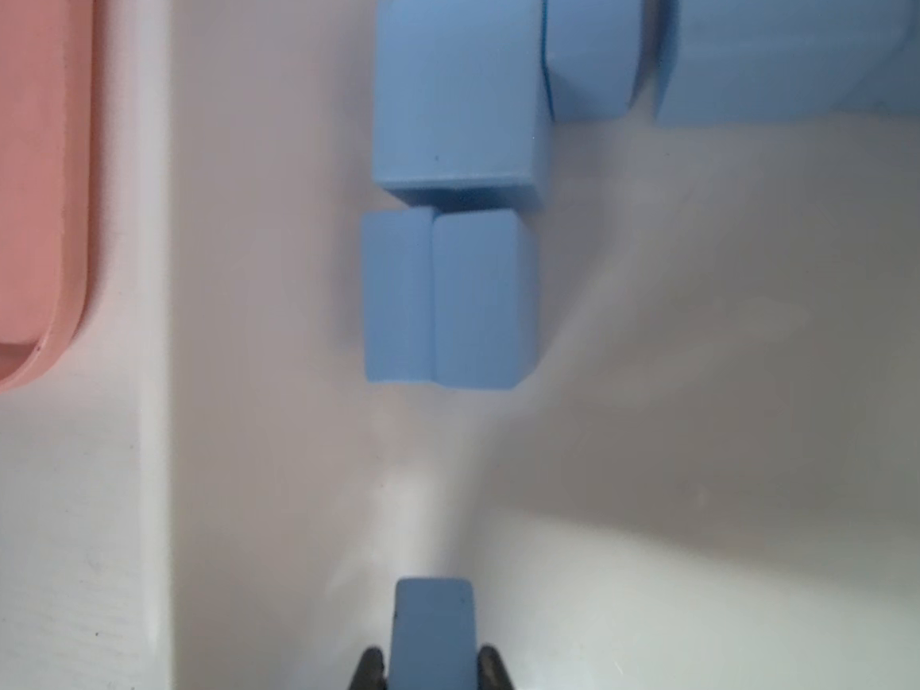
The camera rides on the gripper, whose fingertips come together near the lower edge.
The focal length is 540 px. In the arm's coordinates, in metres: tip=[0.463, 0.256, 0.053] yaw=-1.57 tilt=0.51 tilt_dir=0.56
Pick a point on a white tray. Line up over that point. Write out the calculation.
White tray: pixel (744, 434)
Spot straight below the gripper: (432, 674)
Error right in the picture ≈ 0.056 m
Error up in the picture ≈ 0.038 m
Picture right, in the arm's axes = (cos(yaw), sin(yaw)) = (cos(-1.57), sin(-1.57)) = (0.001, -1.000)
Picture up, in the arm's axes = (-sin(yaw), cos(yaw)) = (1.000, 0.001)
Move = error right × picture right + error up × picture up = 0.056 × (0.001, -1.000) + 0.038 × (1.000, 0.001) = (0.038, -0.056) m
Target = tip + move = (0.463, 0.256) + (0.038, -0.056) = (0.501, 0.200) m
Distance to move = √(0.038² + (-0.056)²) = 0.068 m
Lined up to begin with (within 0.02 m)? 0.068 ≥ 0.02, so no
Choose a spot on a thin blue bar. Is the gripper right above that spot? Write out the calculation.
Thin blue bar: pixel (434, 618)
Spot straight below the gripper: (432, 674)
Error right in the picture ≈ 0.000 m
Error up in the picture ≈ 0.009 m
Picture right, in the arm's axes = (cos(yaw), sin(yaw)) = (cos(-1.57), sin(-1.57)) = (0.001, -1.000)
Picture up, in the arm's axes = (-sin(yaw), cos(yaw)) = (1.000, 0.001)
Move = error right × picture right + error up × picture up = 0.000 × (0.001, -1.000) + 0.009 × (1.000, 0.001) = (0.009, 0.000) m
Target = tip + move = (0.463, 0.256) + (0.009, 0.000) = (0.472, 0.256) m
Distance to move = √(0.009² + 0.000²) = 0.009 m
Lined up (within 0.02 m)? 0.009 < 0.02, so yes
